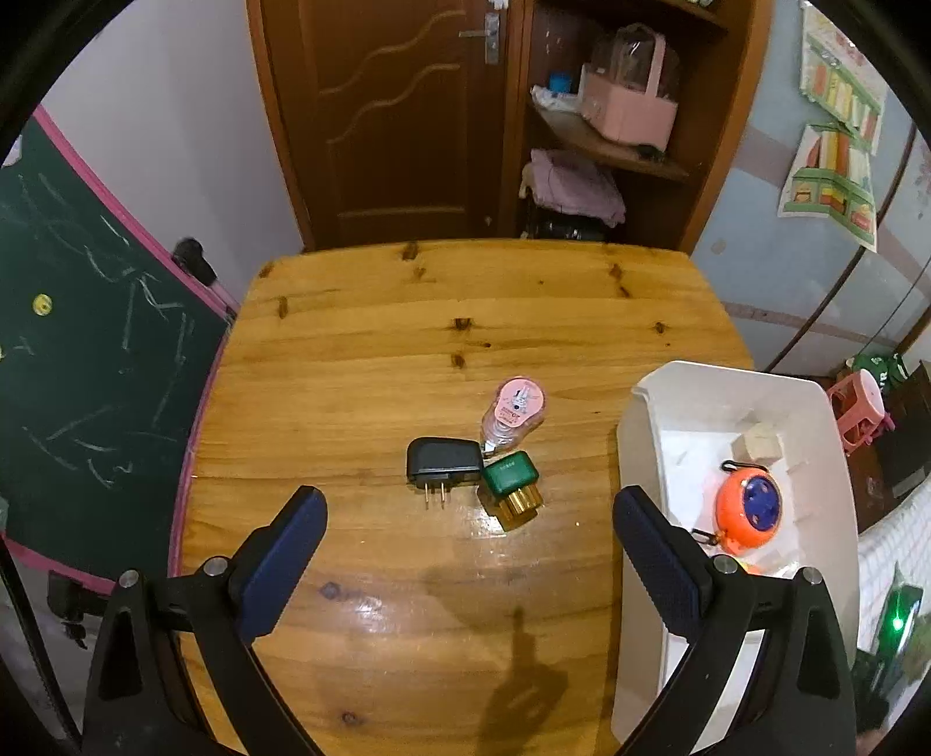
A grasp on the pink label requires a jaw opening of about 36 mm.
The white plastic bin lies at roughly 301 mm from the camera.
